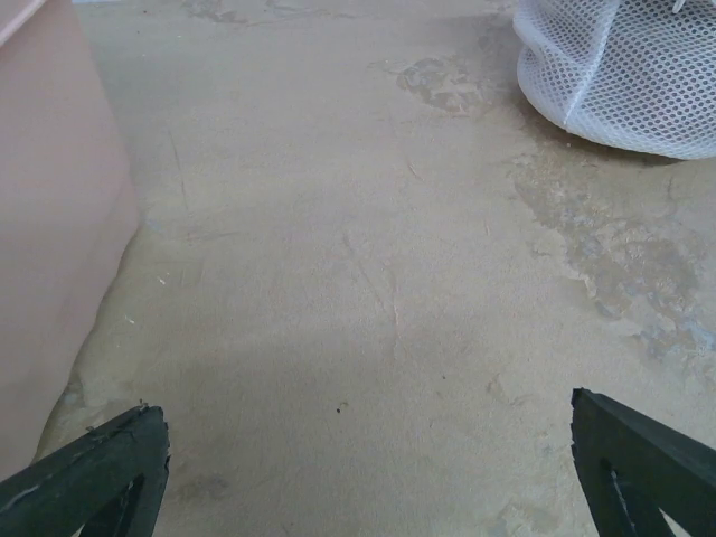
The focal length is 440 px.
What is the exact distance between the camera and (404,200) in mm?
278

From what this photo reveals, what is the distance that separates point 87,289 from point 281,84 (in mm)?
221

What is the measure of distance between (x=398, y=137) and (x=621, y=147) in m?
0.150

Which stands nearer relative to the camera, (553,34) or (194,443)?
(194,443)

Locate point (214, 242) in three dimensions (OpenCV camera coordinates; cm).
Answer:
(-8.3, -1.6, 24.9)

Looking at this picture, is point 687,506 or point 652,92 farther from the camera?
point 652,92

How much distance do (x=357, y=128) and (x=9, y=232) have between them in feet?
0.755

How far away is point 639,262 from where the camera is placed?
0.262 metres

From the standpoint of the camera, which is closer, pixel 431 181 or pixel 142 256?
pixel 142 256

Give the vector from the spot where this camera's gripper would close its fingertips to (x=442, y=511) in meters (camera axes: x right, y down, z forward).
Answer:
(0.033, 0.066, 0.084)

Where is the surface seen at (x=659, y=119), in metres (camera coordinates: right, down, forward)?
(0.190, -0.095, 0.274)

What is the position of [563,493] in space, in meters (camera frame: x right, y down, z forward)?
(0.087, 0.096, 0.186)

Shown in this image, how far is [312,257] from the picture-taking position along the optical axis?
248 mm

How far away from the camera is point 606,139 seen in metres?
0.289

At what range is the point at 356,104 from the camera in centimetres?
33.2

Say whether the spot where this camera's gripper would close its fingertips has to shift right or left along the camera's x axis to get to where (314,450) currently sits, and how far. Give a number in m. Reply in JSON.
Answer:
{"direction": "left", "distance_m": 0.021}

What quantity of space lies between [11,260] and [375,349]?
0.150 meters

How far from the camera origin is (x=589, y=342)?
0.228 m

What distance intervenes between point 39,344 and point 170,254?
8.9 cm

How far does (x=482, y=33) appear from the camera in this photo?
408 mm

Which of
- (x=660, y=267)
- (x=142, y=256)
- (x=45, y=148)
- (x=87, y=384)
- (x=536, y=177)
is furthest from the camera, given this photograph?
(x=536, y=177)

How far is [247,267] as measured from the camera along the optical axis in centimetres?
24.1

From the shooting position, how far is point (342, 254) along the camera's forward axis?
0.822 ft

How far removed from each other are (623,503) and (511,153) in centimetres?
27.1

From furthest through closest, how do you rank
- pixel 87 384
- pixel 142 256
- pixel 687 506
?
pixel 142 256 → pixel 87 384 → pixel 687 506

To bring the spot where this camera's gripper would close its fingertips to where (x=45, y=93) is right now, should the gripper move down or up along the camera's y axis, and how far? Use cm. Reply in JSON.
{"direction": "up", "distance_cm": 9.0}

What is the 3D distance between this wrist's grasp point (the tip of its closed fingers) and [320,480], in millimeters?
105
